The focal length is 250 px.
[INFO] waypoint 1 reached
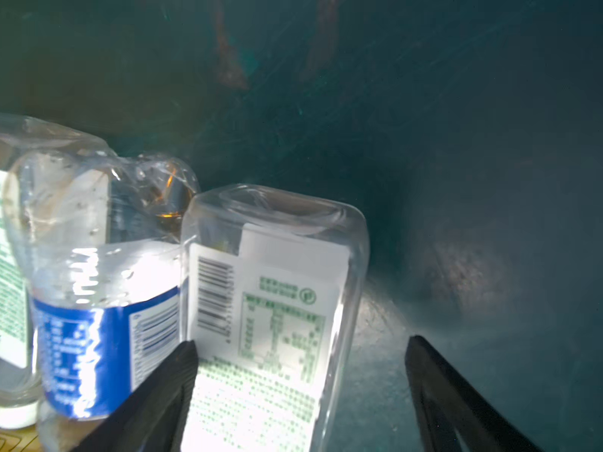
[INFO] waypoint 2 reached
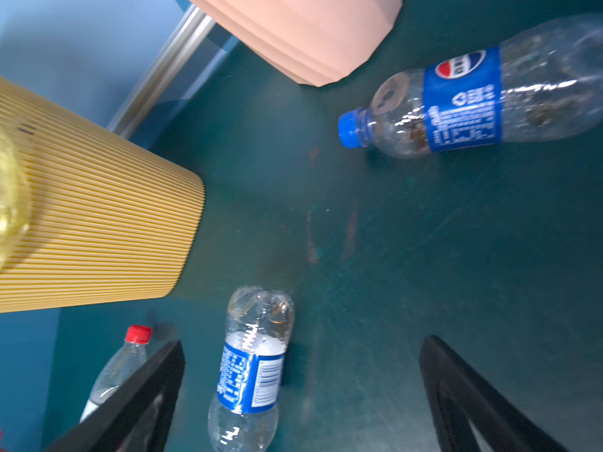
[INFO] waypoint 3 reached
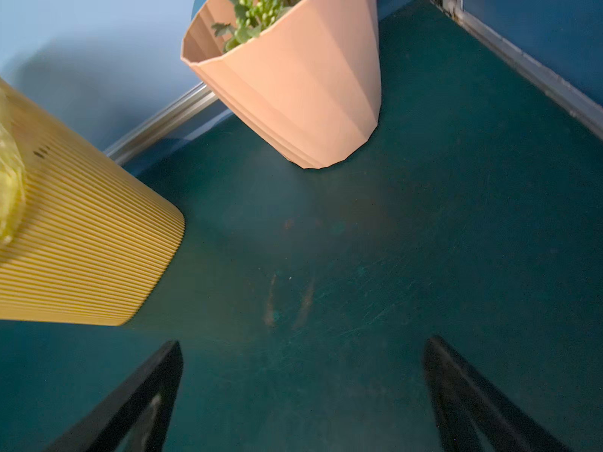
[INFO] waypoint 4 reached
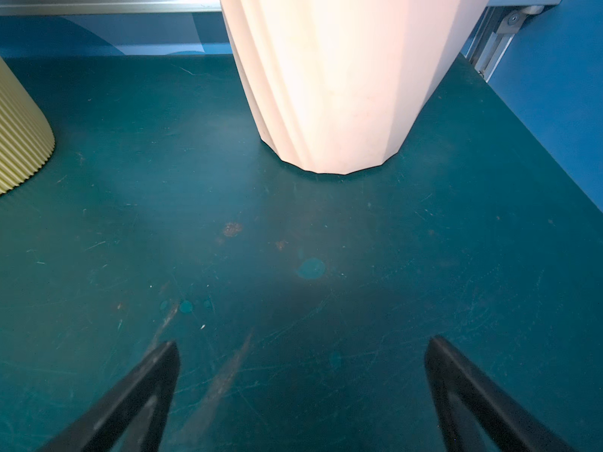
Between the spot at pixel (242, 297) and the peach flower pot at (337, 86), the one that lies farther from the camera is the spot at pixel (242, 297).
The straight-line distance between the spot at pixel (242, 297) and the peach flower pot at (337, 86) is 13.8 centimetres.
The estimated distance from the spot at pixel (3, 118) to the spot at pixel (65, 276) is 13.9 centimetres.
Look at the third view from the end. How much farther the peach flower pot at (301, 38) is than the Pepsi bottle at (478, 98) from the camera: 6.3 centimetres.
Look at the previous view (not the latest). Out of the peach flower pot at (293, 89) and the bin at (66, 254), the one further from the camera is the bin.
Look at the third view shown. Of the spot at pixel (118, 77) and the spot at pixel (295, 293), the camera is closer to the spot at pixel (295, 293).
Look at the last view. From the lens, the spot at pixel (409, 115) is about 18.2 centimetres away.
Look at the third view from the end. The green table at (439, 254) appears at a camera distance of 19.9 centimetres.
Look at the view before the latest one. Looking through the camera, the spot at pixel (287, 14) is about 16.8 centimetres away.
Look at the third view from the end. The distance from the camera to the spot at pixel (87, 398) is 49.5 centimetres.
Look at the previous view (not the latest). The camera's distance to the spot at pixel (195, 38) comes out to 27.1 centimetres.
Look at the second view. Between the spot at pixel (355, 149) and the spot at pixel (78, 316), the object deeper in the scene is the spot at pixel (78, 316).
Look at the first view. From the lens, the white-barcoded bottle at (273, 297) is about 8.3 centimetres away.
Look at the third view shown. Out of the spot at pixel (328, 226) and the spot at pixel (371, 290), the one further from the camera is the spot at pixel (328, 226).
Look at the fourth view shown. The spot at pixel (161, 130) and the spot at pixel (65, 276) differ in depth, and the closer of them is the spot at pixel (65, 276).
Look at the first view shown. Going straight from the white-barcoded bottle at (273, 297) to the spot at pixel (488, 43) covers 11.0 centimetres.
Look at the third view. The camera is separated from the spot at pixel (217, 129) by 50.9 centimetres.
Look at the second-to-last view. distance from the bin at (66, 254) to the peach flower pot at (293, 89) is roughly 31.3 centimetres
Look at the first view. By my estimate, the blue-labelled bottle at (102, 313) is 8.7 centimetres from the camera.
